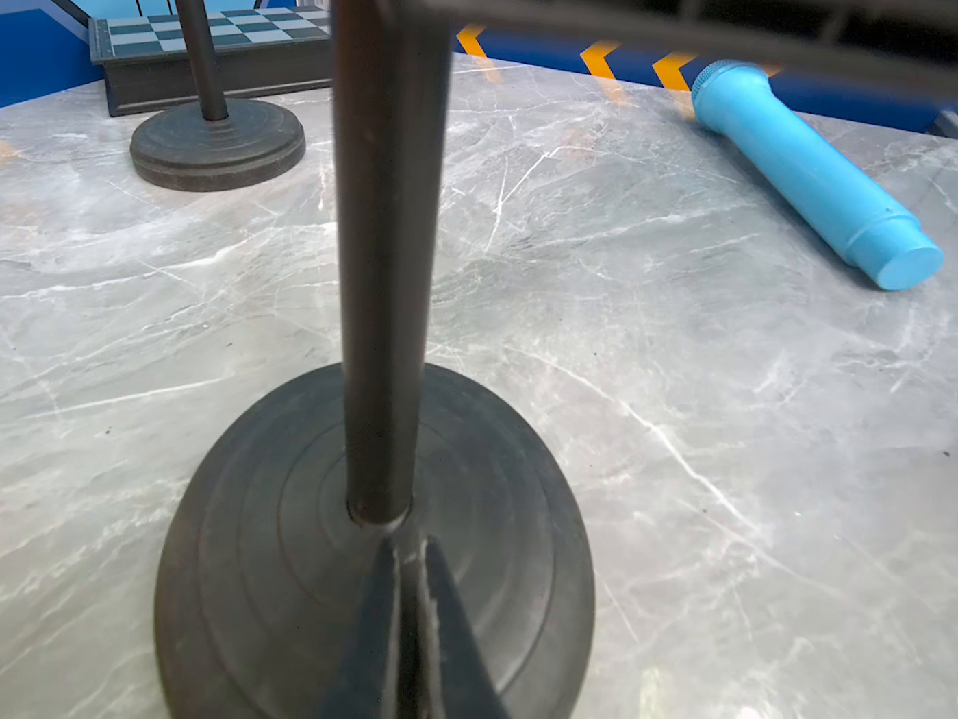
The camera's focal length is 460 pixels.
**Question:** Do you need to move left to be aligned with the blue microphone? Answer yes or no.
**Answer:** No.

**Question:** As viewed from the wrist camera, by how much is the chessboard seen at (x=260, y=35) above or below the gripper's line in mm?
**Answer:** up: 99

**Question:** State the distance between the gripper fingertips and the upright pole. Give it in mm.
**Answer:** 65

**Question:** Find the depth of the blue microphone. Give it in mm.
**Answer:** 265

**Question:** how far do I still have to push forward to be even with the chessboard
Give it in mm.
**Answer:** 406

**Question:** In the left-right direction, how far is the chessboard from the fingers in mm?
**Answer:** left: 135

